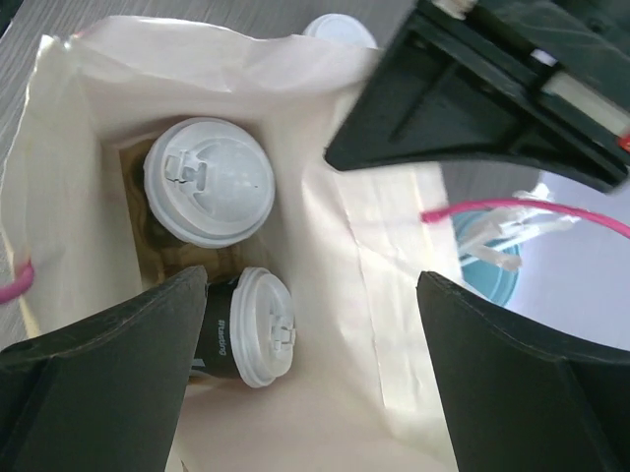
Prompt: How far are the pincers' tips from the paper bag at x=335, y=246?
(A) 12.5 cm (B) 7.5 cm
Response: B

